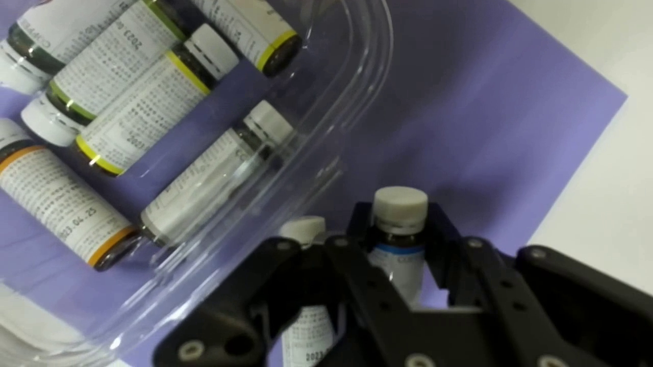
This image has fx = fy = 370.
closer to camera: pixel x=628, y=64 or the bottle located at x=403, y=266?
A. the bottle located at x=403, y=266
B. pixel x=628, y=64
A.
